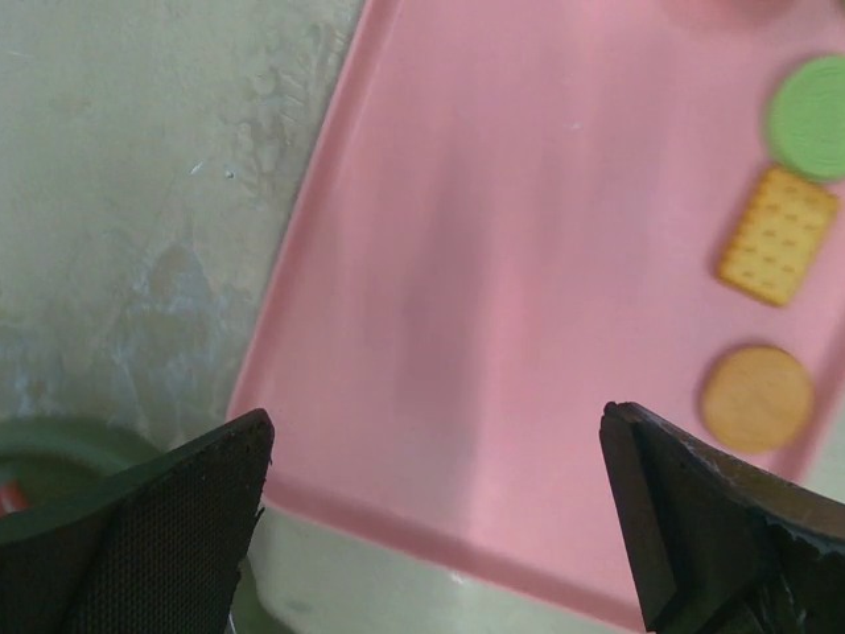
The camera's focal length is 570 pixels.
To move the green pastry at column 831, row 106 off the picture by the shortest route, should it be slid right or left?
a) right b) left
a
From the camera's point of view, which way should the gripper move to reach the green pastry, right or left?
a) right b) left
a
